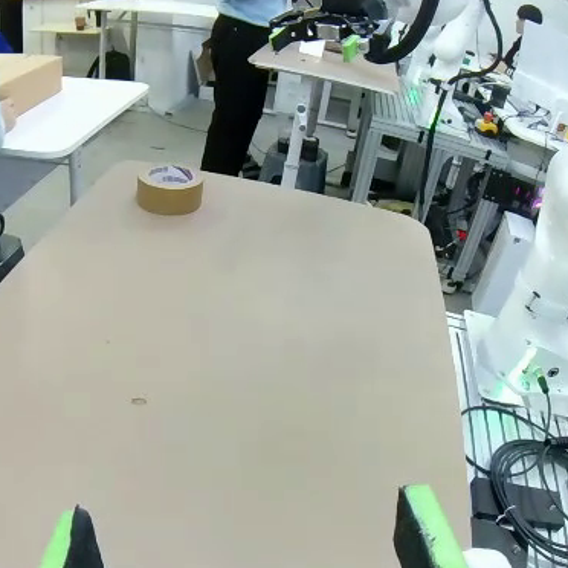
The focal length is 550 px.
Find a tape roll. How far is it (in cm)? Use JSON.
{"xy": [171, 188], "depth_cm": 81.7}
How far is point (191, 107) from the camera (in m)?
4.051
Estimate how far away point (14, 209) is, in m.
2.576
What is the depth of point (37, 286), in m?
0.693
